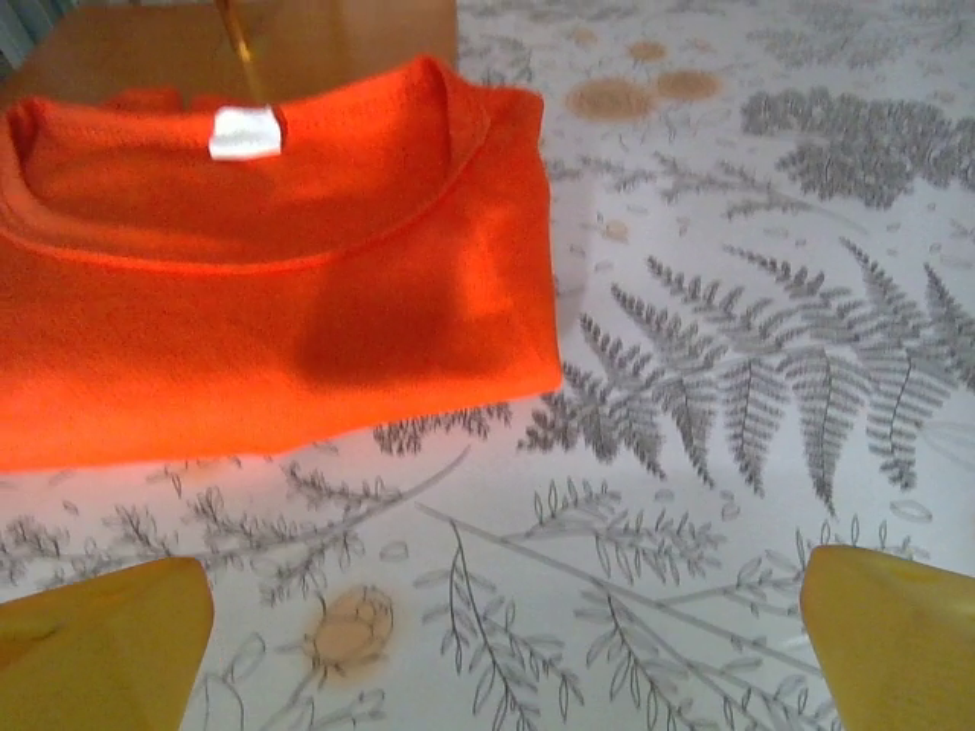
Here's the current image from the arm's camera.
| closer to gripper tips (the stitched sleeve cloth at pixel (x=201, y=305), the small white label) | the stitched sleeve cloth |
